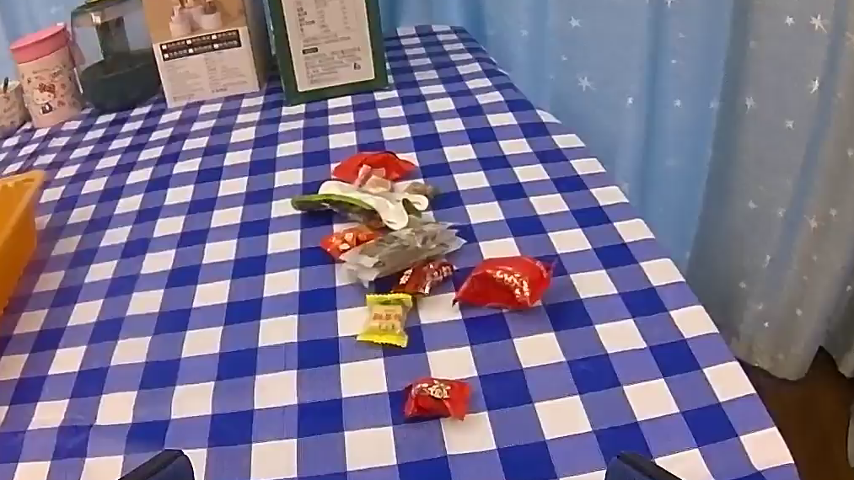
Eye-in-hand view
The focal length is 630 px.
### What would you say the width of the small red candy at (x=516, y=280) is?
Approximately 1.3 inches.

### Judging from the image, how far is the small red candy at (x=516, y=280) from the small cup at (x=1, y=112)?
Approximately 32.8 inches.

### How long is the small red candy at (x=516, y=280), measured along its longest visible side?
Approximately 2.1 inches.

